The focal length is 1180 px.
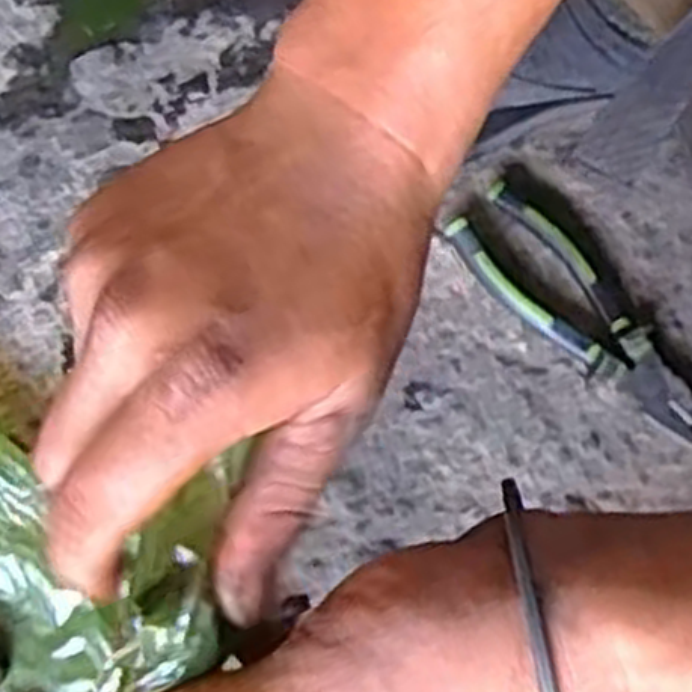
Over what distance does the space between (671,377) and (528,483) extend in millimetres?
96

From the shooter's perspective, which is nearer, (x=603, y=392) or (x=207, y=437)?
(x=207, y=437)

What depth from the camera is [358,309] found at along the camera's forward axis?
29.2 centimetres

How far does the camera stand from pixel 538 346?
0.66 meters

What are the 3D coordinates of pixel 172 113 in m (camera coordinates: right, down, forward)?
(-0.102, -0.136, 0.688)

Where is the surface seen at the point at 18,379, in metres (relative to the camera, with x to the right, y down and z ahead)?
(-0.181, 0.018, 0.662)

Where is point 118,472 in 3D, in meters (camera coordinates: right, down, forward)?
(-0.052, 0.029, 0.277)

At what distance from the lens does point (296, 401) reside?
0.29m

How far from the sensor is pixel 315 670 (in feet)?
0.93

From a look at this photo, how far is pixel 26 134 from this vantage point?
0.69 metres

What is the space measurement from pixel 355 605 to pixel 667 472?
0.41m

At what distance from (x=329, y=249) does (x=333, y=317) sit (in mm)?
17

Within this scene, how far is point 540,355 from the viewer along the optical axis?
659 millimetres

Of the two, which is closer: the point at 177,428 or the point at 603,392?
the point at 177,428

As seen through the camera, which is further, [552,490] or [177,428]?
[552,490]

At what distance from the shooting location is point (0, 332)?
0.66m

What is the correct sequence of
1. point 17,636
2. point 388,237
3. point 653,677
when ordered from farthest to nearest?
point 17,636
point 388,237
point 653,677

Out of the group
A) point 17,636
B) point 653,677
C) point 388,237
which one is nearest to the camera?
point 653,677

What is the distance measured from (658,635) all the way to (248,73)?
494mm

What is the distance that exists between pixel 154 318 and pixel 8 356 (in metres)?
0.41

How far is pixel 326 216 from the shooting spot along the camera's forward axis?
0.29 meters

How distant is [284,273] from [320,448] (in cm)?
4.9

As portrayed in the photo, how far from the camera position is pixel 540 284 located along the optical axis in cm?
67.5
